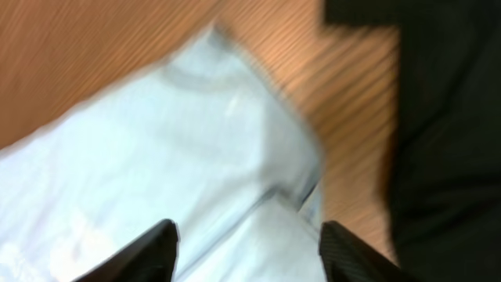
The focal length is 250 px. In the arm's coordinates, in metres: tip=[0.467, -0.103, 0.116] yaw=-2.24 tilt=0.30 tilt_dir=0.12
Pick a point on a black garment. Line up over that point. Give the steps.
Black garment: at (444, 196)
Spot straight below the gripper: (280, 150)
Error right in the picture ≈ 0.122 m
Error up in the picture ≈ -0.026 m
Picture right, in the arm's axes = (cos(yaw), sin(yaw)) = (cos(-2.24), sin(-2.24)) = (-0.620, -0.784)
Picture up, in the arm's axes = (-sin(yaw), cos(yaw)) = (0.784, -0.620)
Move = error right × picture right + error up × picture up = 0.122 × (-0.620, -0.784) + (-0.026) × (0.784, -0.620) = (-0.096, -0.080) m
Target = tip + move = (0.467, -0.103) + (-0.096, -0.080) = (0.371, -0.183) m
Distance to move = √((-0.096)² + (-0.080)²) = 0.125 m
Lined up before moving (within 0.02 m)? 0.125 ≥ 0.02, so no
